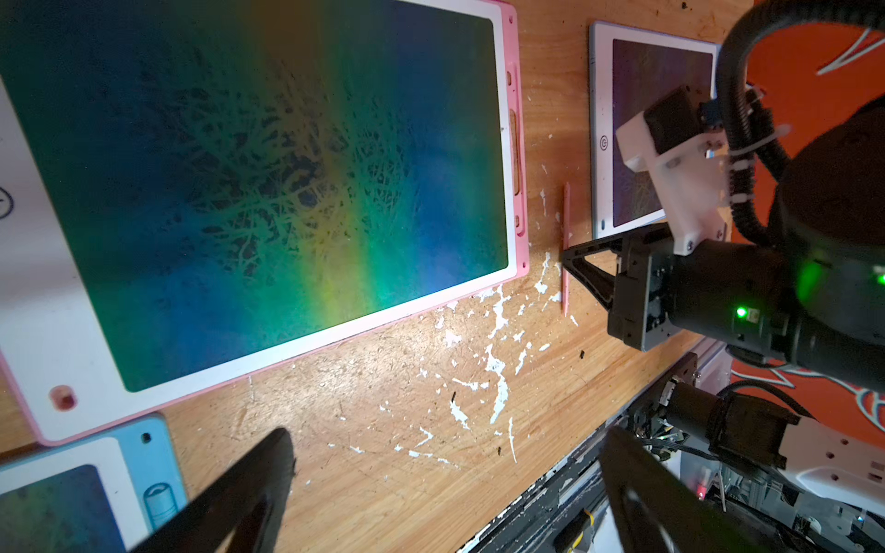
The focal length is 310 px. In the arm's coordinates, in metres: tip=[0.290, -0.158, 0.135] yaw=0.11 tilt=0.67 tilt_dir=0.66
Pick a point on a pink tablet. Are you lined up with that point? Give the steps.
Pink tablet: pixel (262, 179)
Where the gripper would land if lowered straight down: (342, 335)
Offset right in the picture ≈ -0.035 m
Offset up in the picture ≈ 0.083 m
Picture right, in the arm's axes = (cos(yaw), sin(yaw)) = (cos(0.11), sin(0.11)) = (0.994, 0.110)
Picture up, in the arm's axes = (-sin(yaw), cos(yaw)) = (-0.110, 0.994)
Move = offset right × picture right + offset up × picture up = -0.035 × (0.994, 0.110) + 0.083 × (-0.110, 0.994) = (-0.044, 0.079) m
New position = tip + move = (0.290, -0.158) + (-0.044, 0.079) = (0.246, -0.079) m
Distance to move = √((-0.044)² + 0.079²) = 0.090 m
Lined up (within 0.02 m)? 0.090 ≥ 0.02, so no
